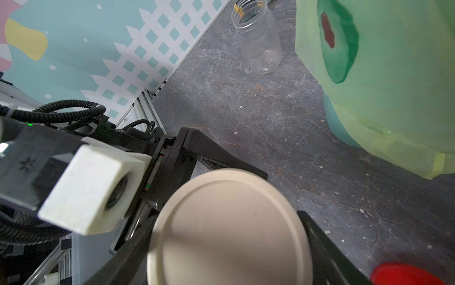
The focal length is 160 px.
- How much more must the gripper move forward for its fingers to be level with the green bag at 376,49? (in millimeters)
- Approximately 26 millimeters.
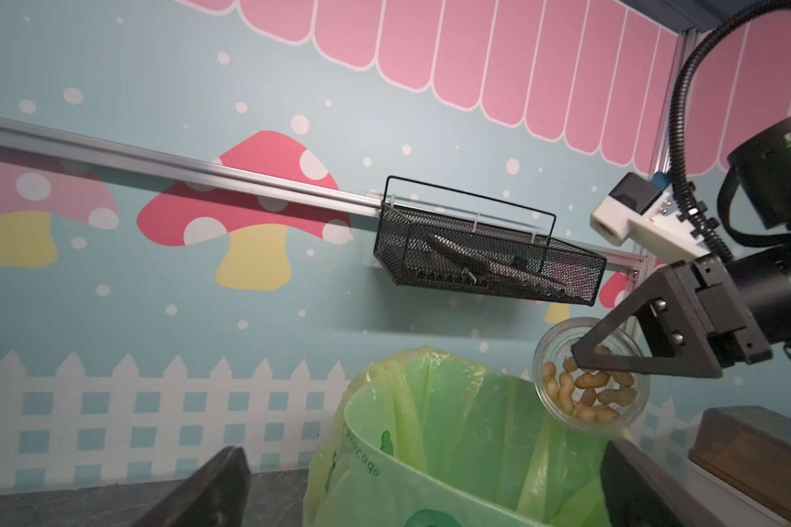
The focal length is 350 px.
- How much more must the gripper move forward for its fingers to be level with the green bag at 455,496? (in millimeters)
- Approximately 54 millimeters.
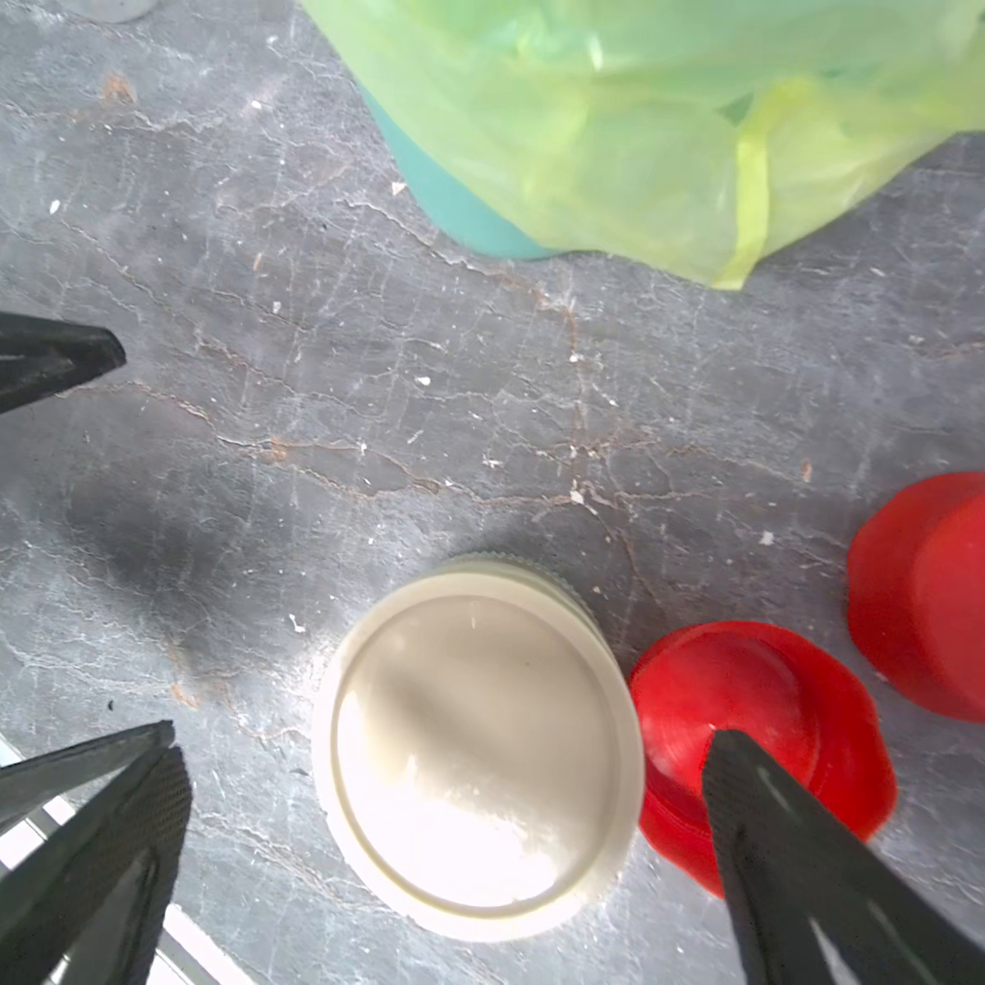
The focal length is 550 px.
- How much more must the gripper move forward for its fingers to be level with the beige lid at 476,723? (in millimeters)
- Approximately 30 millimeters.
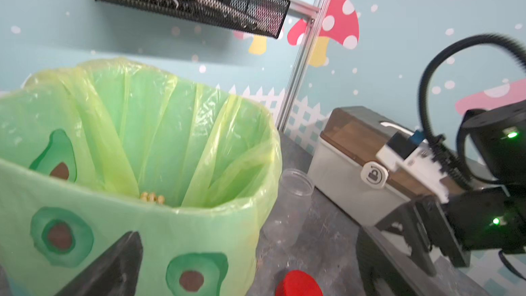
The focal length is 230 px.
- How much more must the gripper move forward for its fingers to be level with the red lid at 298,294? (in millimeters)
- Approximately 127 millimeters.
